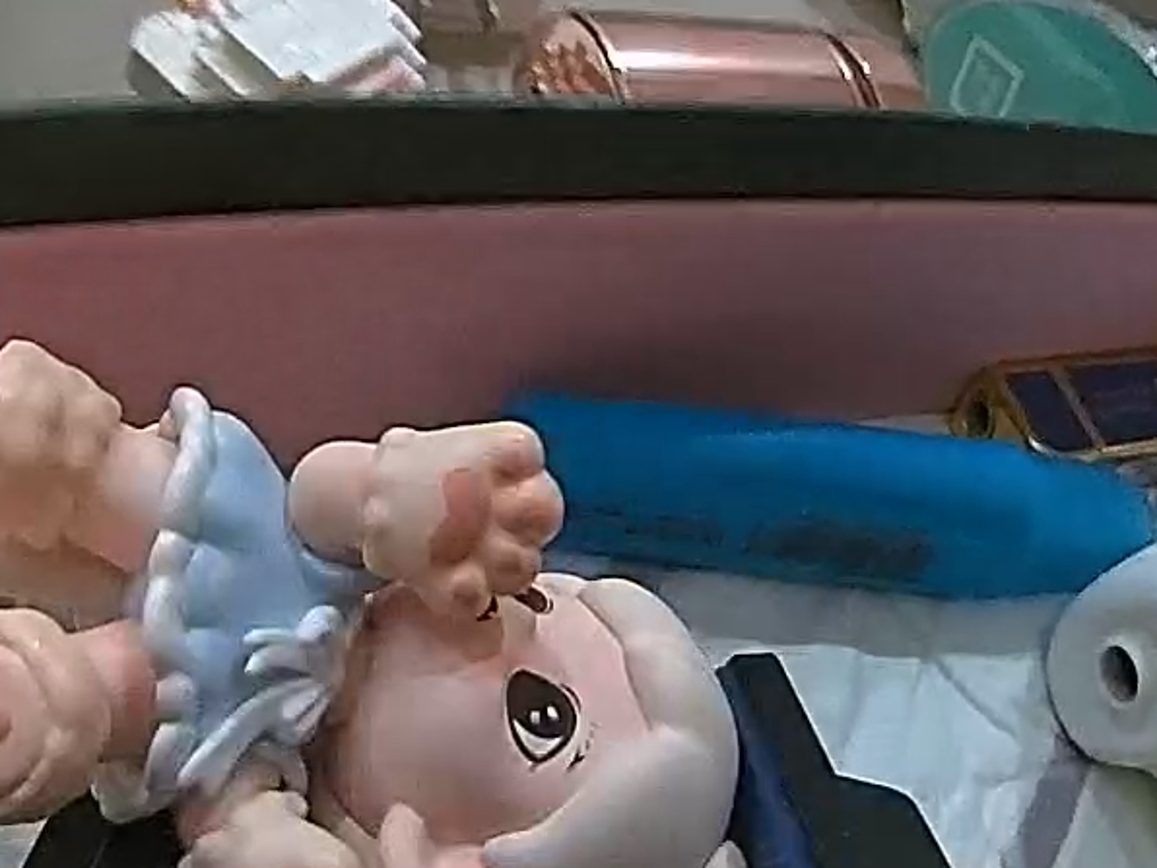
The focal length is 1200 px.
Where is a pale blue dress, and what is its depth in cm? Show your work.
Location: (309, 674)
Edge pixels: (223, 792), (276, 462)
Apparent size = √((276 - 223)² + (792 - 462)²) = 334 px
Actual size ≈ 2.5 cm
Distance from the camera = focal length × actual size / apparent size = 1200 × 2.5 / 334 = 9.0 cm
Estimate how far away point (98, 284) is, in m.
0.120
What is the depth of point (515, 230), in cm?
13.0
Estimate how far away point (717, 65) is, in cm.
15.3
